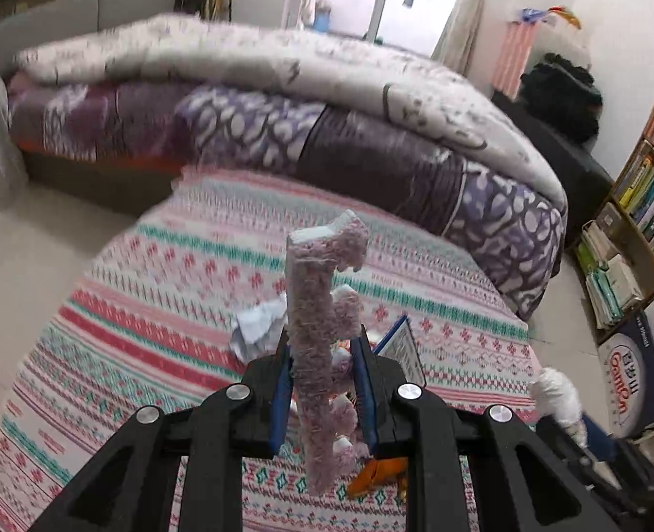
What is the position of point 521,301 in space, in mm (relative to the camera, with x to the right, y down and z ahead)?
(358, 67, 464)

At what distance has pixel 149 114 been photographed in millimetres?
466

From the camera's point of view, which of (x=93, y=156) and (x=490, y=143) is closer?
(x=490, y=143)

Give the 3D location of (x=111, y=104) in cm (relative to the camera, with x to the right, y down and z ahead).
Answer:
(-49.0, -36.4, 47.2)

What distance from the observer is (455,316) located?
0.345 meters

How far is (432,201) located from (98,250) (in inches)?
31.33

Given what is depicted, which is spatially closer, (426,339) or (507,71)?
(426,339)

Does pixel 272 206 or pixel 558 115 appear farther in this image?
pixel 558 115

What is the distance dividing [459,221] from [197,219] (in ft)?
1.349

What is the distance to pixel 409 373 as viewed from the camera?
24.2cm

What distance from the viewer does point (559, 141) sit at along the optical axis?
982 millimetres

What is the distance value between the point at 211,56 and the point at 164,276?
0.500m

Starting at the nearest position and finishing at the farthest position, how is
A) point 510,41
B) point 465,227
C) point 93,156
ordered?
1. point 465,227
2. point 93,156
3. point 510,41

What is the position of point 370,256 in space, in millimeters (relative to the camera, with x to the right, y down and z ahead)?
(56, -12, 384)

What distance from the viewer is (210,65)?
49.6cm

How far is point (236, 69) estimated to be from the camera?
1.621 ft

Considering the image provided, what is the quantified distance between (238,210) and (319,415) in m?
0.343

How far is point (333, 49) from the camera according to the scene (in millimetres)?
935

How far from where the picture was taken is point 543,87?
3.664ft

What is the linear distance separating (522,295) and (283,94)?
1.940 feet

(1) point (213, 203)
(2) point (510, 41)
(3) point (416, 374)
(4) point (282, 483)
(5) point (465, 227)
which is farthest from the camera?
(2) point (510, 41)

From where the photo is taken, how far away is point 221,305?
304 mm

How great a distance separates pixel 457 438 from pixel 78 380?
322mm
